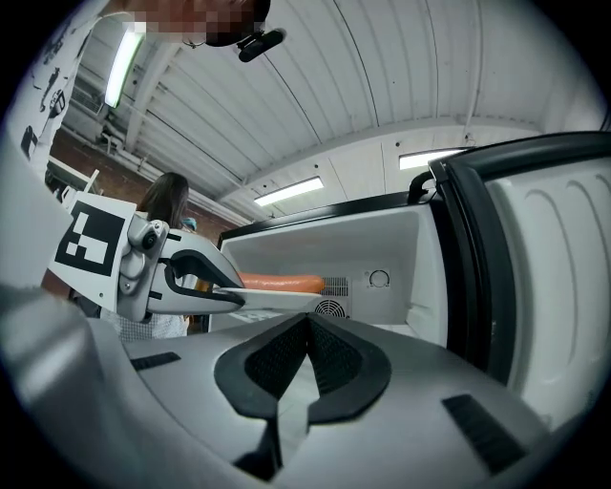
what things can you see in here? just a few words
two grippers, plate, long orange item, open fridge, ceiling lights, people

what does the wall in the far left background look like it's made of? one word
brick

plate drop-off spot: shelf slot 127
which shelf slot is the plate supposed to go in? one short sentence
the plate should go in shelf slot 127.

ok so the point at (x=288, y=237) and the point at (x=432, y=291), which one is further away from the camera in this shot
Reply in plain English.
Comparing the point at (x=432, y=291) and the point at (x=288, y=237), the more distant object is the point at (x=288, y=237).

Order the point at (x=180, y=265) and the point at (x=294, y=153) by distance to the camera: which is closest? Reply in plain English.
From the camera's viewpoint, the closer of the point at (x=180, y=265) and the point at (x=294, y=153) is the point at (x=180, y=265).

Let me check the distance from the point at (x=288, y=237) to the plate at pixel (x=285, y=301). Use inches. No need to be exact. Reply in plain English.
From the point at (x=288, y=237) to the plate at pixel (x=285, y=301) it is 4 inches.

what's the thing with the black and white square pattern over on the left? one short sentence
it's a marker tag attached to the other gripper.

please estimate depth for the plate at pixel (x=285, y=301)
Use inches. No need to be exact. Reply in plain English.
The picture puts the plate at pixel (x=285, y=301) at a depth of 6 inches.

